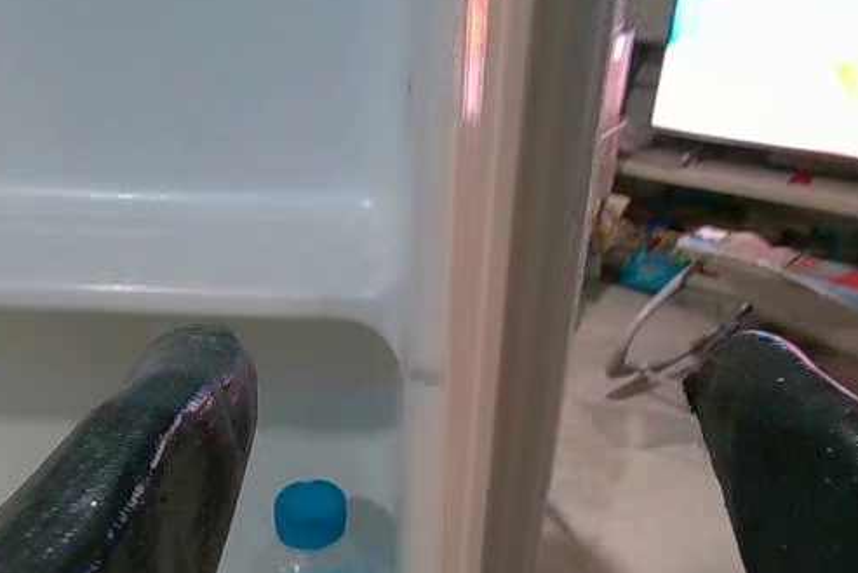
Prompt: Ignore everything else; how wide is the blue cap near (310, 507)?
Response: Close to 2.9cm.

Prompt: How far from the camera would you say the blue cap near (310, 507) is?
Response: 28.6cm, roughly.

